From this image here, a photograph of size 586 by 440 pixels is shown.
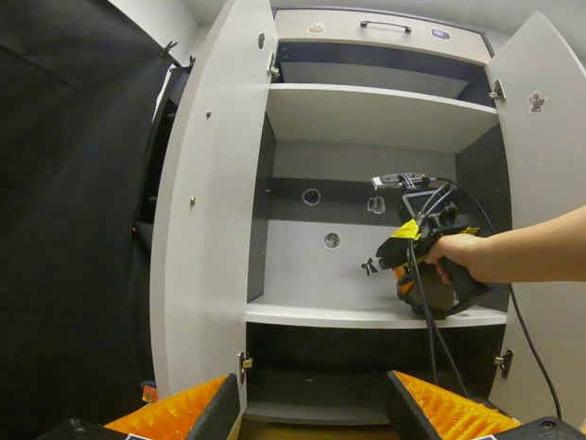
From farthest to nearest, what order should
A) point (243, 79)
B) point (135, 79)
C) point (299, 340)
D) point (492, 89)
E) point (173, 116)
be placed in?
1. point (135, 79)
2. point (299, 340)
3. point (492, 89)
4. point (243, 79)
5. point (173, 116)

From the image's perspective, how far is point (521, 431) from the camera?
0.172ft

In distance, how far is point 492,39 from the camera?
485mm

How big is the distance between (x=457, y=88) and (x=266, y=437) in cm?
99.8

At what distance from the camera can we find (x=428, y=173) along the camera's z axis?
28.96 inches

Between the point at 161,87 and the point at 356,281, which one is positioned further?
the point at 161,87

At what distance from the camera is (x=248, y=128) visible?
0.434m

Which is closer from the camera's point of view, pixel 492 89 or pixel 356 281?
pixel 492 89

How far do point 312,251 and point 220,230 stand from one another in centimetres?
43.8

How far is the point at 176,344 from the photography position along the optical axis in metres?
0.221

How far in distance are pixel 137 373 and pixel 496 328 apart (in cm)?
104.9

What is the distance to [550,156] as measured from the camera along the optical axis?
1.059 feet

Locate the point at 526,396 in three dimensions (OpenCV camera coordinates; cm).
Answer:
(35.8, 30.4, 28.3)

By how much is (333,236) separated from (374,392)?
0.432 metres

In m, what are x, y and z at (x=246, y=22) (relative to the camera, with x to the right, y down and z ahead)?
(-0.073, -0.312, 0.331)

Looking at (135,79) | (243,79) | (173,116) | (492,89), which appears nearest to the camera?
(173,116)

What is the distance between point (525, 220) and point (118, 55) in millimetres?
1257

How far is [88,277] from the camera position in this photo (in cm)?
70.9

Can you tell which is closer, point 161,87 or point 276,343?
point 276,343

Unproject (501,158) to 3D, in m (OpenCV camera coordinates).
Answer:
(0.407, -0.150, 0.487)

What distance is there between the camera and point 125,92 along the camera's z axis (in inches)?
33.48

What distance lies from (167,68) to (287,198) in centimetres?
90.5

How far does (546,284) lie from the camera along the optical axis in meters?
0.318
